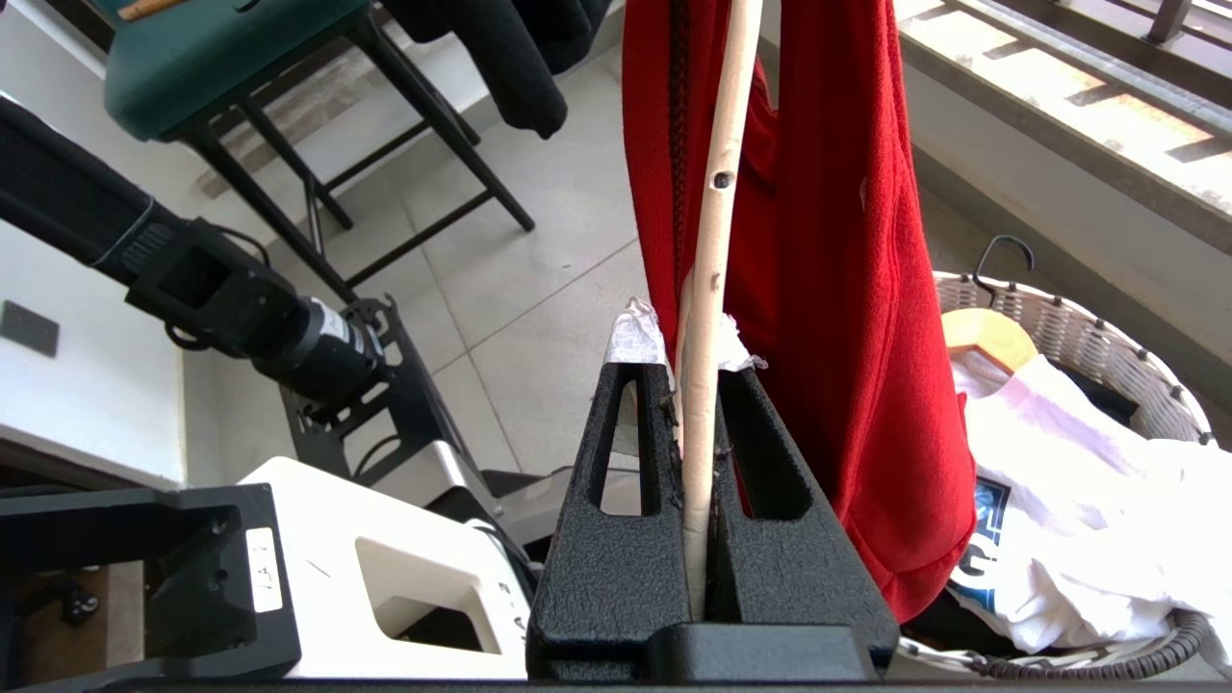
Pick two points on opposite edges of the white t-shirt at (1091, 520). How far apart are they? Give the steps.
Physical size ≈ 18.1 cm
Edge pixels: (1089, 644), (1093, 406)
Apparent size = √((1093 - 1089)² + (644 - 406)²) = 238 px
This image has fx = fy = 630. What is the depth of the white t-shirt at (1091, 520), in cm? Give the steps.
Distance = focal length × physical size / apparent size = 630 × 18.1 / 238 = 47.9 cm
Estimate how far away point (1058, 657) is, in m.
0.440
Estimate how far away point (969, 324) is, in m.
0.587
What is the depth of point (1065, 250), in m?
0.855
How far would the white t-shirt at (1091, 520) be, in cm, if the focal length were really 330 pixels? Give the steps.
Distance = focal length × physical size / apparent size = 330 × 18.1 / 238 = 25.1 cm
